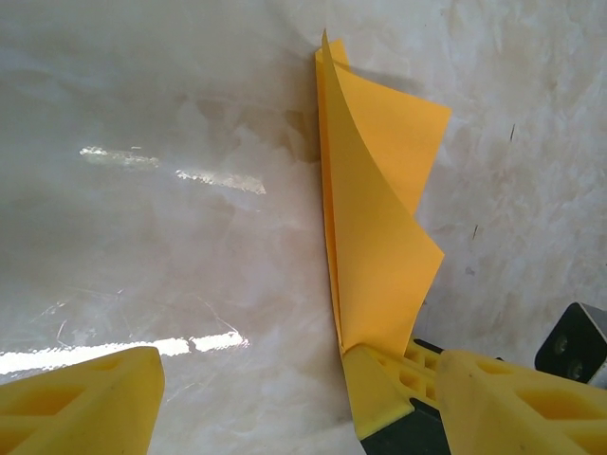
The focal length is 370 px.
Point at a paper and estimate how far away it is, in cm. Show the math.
Position in the image: (380, 132)
Edge pixels: (382, 86), (396, 355)
Size in pixels = sqrt((396 - 382)^2 + (355 - 86)^2) = 269 px
Real size ≈ 12.9 cm
Depth = focal length * real size / size in pixels = 370 * 12.9 / 269 = 17.7 cm
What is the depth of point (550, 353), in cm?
17.2
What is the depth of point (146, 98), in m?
0.121
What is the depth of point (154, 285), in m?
0.136
